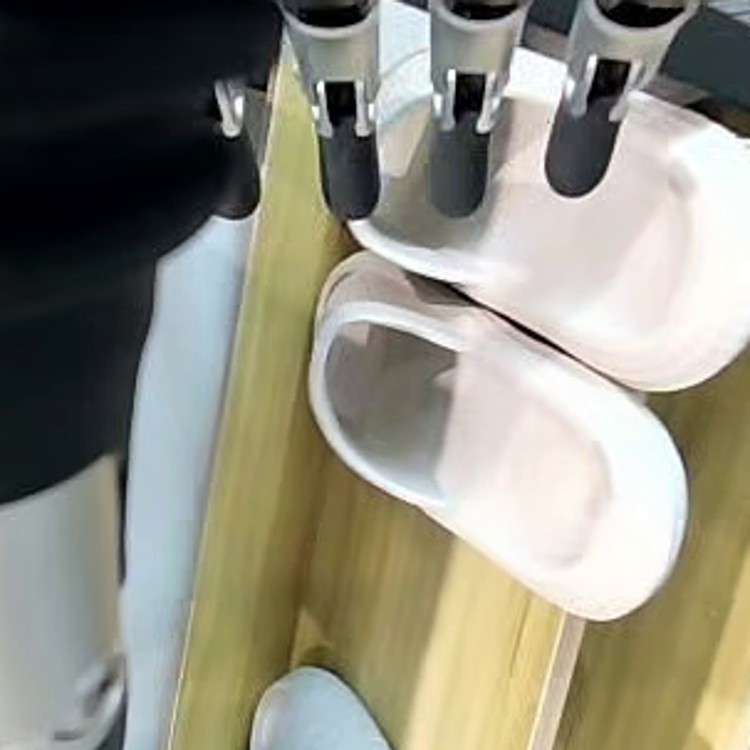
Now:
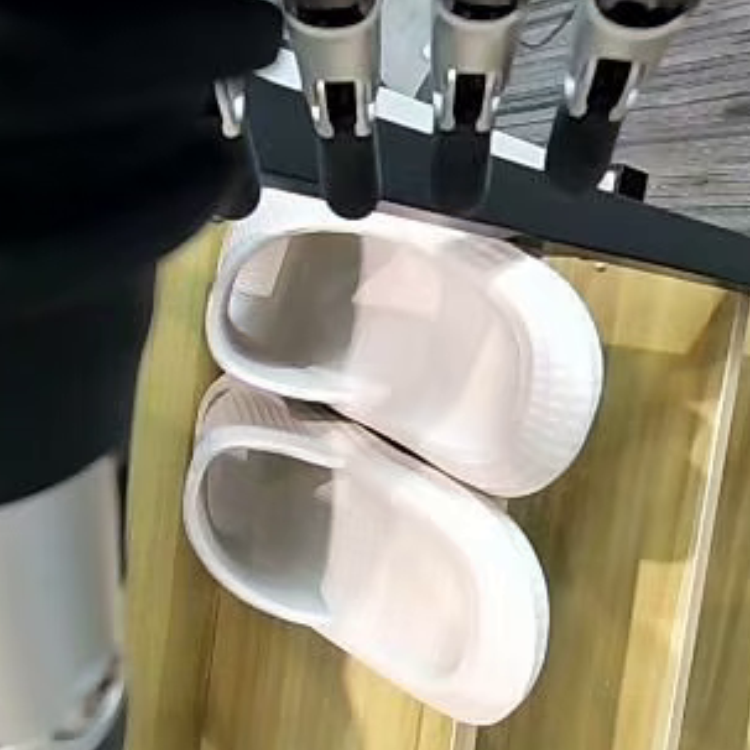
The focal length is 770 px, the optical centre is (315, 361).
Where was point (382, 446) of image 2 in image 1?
[514, 333]
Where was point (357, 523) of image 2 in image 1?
[480, 410]
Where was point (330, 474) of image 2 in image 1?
[455, 358]
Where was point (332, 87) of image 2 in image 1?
on the gripper
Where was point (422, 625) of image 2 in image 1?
[540, 515]
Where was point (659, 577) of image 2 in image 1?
out of view
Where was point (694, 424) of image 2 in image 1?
out of view
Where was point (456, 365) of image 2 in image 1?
[612, 246]
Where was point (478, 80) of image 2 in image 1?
on the gripper
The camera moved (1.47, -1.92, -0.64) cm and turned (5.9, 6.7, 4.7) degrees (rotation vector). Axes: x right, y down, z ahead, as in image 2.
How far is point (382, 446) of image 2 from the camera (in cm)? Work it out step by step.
In image 1: (514, 333)
Lens distortion: small
Without the rotation = (514, 333) rotated by (-5.9, -6.7, -4.7) degrees = (421, 400)
Disparity in y = 400 - 446 = -46 px
Pixels from centre = 400 - 361 = 39 px
Depth = (focal length * move down - pixels from centre * move ahead) / disparity = (770 * (-1.92) - 39 * (-0.64)) / (-46) = (-1478.4 - (-24.96)) / (-46) = -1453.44 / (-46) = 31.6 cm
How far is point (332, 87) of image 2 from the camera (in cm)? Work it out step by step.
In image 1: it moves with the camera, so can't triangulate
Depth by eye ~ 14.0 cm
